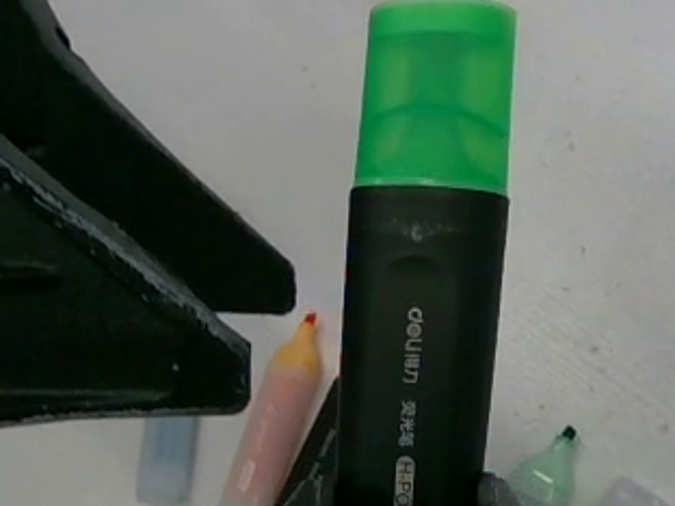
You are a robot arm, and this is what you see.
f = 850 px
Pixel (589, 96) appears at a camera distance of 14.9 in.
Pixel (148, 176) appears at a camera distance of 8.1 in.
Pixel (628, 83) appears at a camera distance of 14.7 in.
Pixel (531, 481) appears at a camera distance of 12.2 in.
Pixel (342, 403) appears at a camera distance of 5.5 in.
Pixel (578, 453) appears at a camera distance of 12.5 in.
